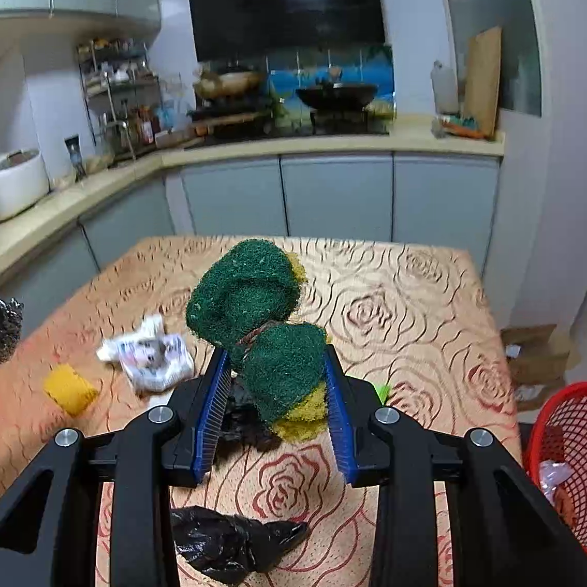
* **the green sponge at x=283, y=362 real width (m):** 0.034
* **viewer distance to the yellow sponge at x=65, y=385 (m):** 0.295
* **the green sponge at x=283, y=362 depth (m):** 0.101
